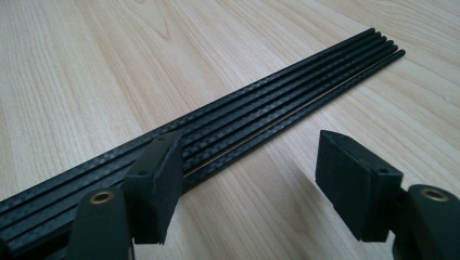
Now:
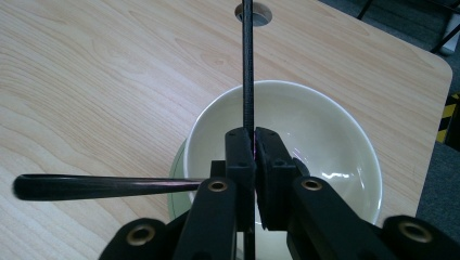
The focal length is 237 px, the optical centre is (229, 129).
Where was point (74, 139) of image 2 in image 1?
out of view
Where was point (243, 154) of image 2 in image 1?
on the gripper
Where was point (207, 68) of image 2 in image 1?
out of view
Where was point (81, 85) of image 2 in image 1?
out of view
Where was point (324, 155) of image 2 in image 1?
out of view
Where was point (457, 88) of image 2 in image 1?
out of view
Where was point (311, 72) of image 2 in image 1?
out of view
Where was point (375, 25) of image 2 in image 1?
out of view
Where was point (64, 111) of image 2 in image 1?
out of view
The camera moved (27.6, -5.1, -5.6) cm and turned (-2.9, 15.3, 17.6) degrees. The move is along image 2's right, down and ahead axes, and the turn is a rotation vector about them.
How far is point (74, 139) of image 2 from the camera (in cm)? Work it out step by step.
Same point in image 1: out of view, so can't triangulate
Depth ≈ 21.2 cm
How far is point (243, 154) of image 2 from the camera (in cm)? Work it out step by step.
Same point in image 1: it moves with the camera, so can't triangulate
Depth ≈ 8.5 cm
